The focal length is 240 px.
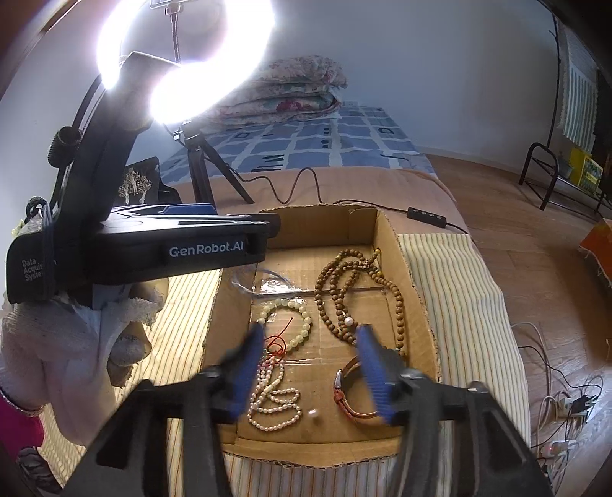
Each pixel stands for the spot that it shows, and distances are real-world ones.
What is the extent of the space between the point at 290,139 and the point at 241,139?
0.714ft

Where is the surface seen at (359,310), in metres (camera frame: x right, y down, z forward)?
(0.055, 0.048, 0.247)

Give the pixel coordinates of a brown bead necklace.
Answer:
(344, 291)

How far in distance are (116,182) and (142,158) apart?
3.146 ft

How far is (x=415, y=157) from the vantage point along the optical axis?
57.1cm

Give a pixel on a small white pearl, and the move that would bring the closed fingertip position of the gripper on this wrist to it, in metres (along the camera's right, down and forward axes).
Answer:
(314, 413), offset (0.004, 0.093, 0.048)

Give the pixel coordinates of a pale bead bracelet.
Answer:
(287, 325)

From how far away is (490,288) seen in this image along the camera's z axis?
0.24m

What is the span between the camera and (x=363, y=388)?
0.621 ft

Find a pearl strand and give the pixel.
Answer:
[272, 401]

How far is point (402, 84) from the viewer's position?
3.528 feet

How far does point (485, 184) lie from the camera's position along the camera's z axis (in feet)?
3.60

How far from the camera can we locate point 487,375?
176 mm

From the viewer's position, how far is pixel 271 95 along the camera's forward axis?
843 millimetres

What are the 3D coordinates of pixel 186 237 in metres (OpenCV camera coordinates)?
(-0.046, -0.011, 0.081)

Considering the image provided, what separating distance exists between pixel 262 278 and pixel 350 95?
4.826 feet

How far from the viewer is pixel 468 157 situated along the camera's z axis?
4.334ft

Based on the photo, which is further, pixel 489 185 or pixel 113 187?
pixel 489 185

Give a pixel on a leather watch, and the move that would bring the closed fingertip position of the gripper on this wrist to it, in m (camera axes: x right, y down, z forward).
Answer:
(344, 386), offset (0.032, 0.072, 0.059)

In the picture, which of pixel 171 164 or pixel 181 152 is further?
pixel 181 152

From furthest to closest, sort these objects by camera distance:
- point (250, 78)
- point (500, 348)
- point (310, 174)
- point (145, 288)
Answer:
point (250, 78) → point (310, 174) → point (500, 348) → point (145, 288)

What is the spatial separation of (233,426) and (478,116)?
6.399 feet

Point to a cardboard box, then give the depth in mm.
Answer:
(394, 247), 237 mm
